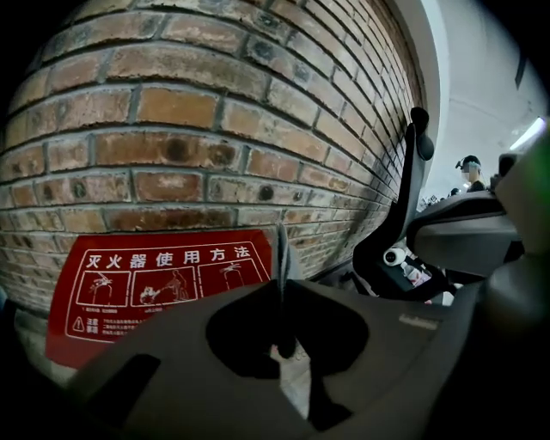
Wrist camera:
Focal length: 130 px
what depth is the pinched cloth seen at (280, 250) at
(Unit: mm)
I'd estimate 103 millimeters.
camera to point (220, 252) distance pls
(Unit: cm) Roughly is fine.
Looks like 19 centimeters.
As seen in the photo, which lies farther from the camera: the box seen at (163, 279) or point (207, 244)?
The farther one is point (207, 244).
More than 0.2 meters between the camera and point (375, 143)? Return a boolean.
true
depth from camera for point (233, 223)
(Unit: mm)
Depth: 265 millimeters.
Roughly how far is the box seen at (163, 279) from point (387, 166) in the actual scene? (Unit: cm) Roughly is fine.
The distance is about 85 centimeters.
